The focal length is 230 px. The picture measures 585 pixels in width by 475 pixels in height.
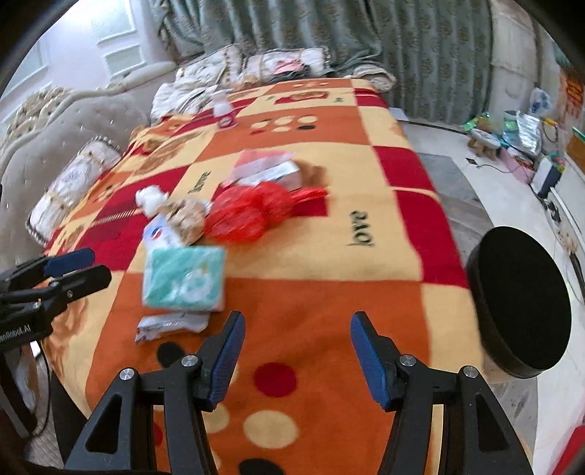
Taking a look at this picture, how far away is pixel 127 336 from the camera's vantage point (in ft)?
0.60

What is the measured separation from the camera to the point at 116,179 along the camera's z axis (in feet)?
2.02

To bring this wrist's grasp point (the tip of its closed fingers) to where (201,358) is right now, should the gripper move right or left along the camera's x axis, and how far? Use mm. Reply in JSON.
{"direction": "left", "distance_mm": 37}

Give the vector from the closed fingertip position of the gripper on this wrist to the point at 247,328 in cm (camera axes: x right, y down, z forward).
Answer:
(-3.9, 1.9, 4.6)

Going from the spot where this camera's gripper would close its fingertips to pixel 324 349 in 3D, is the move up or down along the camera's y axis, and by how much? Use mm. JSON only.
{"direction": "down", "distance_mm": 30}

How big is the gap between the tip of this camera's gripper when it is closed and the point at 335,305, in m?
0.06

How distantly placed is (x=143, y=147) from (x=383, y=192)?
3.023 feet

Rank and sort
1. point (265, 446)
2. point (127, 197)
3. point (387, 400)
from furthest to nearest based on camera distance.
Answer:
point (127, 197) → point (265, 446) → point (387, 400)

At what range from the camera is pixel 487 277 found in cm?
16.7

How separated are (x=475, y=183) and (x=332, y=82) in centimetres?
96.8

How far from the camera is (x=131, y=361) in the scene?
16.4cm

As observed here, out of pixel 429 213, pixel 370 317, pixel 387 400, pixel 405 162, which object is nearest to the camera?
pixel 387 400

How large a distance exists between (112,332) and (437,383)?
293 millimetres

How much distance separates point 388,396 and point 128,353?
0.23 metres

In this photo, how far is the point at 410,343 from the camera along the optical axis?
0.476ft

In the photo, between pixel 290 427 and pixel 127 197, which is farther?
pixel 127 197

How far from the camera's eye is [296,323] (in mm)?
172

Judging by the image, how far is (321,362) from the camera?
0.494 feet

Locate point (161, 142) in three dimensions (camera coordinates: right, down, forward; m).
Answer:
(-0.556, -0.493, 0.734)

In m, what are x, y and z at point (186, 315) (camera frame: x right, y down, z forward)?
(-0.092, 0.048, 0.174)

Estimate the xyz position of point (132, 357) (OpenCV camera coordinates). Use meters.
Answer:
(-0.161, 0.097, 0.167)

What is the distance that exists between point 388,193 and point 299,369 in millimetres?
216

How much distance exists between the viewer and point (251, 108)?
574mm

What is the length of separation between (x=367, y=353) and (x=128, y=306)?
0.25 meters

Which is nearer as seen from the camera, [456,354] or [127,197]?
[456,354]

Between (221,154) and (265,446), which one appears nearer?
(265,446)

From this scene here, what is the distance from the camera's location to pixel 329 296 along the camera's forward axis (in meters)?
0.18
